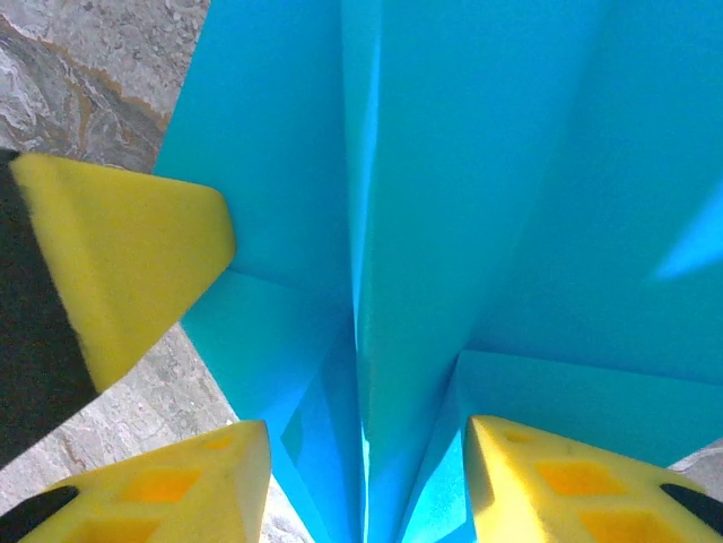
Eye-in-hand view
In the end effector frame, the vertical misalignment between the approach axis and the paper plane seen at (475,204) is 5 centimeters up.
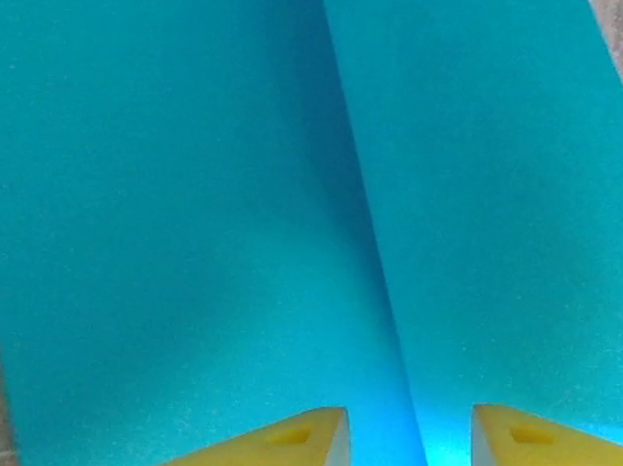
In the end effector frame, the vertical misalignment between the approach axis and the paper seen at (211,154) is 4 centimeters up.
